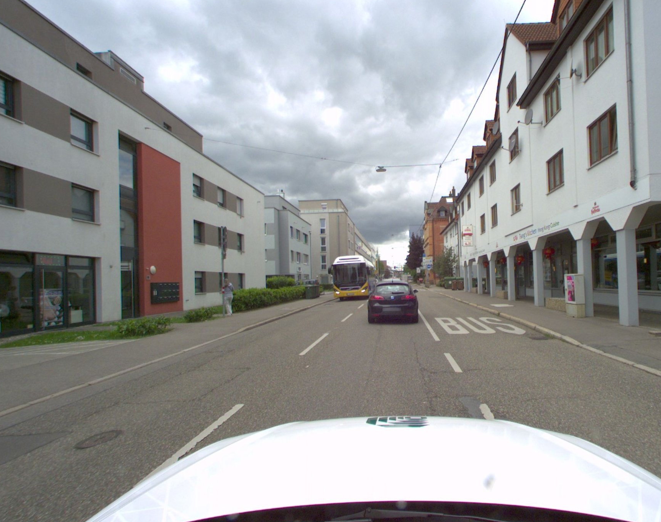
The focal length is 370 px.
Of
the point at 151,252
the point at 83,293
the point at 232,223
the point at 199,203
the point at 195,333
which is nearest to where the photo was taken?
the point at 195,333

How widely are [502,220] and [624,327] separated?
1297 cm

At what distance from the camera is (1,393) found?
6.41 meters

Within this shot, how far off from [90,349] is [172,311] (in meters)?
11.6

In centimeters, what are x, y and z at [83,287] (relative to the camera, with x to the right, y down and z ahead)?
(-1021, 115, 1775)

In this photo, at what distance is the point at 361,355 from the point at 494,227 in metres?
18.6

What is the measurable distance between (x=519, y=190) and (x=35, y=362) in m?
18.5

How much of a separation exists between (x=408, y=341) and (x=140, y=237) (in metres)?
15.4

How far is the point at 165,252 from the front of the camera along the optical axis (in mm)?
21065

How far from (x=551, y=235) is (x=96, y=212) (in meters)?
18.6

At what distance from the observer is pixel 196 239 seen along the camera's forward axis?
2513cm

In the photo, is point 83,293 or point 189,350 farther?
point 83,293

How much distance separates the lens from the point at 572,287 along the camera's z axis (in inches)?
437

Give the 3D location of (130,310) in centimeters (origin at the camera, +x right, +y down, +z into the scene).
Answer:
(-929, 237, 1956)

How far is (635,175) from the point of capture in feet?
26.7

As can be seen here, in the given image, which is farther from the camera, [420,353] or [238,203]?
[238,203]

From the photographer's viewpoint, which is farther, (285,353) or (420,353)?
(285,353)

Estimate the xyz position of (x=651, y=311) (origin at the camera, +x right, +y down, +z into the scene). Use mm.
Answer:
(10823, 1685, 10871)

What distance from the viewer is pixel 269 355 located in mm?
8103

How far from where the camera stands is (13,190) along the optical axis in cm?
1390

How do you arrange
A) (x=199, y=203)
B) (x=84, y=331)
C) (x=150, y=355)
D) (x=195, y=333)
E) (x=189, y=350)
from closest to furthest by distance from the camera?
(x=150, y=355) < (x=189, y=350) < (x=195, y=333) < (x=84, y=331) < (x=199, y=203)

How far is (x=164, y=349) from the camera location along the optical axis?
9.89m

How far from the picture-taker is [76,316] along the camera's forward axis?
16.2 metres
